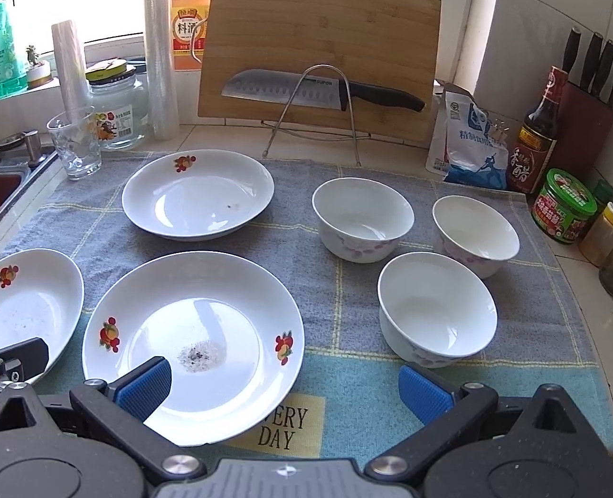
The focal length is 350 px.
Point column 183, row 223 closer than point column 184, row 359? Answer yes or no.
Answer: No
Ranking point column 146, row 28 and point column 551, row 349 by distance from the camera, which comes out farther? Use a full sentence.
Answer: Of the two, point column 146, row 28 and point column 551, row 349, the farther is point column 146, row 28.
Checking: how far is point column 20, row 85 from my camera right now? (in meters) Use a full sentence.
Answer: The z-distance from the camera to point column 20, row 85 is 0.552 metres.
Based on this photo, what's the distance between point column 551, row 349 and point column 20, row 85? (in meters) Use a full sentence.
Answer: Point column 20, row 85 lies at a distance from point column 551, row 349 of about 1.087 metres.
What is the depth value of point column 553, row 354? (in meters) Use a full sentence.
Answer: Along the camera's viewing axis, point column 553, row 354 is 0.308 metres out.
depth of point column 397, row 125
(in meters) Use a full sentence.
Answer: From the viewpoint of this photo, point column 397, row 125 is 0.509 metres away.
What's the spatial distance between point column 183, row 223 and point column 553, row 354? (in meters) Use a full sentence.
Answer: The Euclidean distance from point column 183, row 223 to point column 553, row 354 measures 0.451 metres.
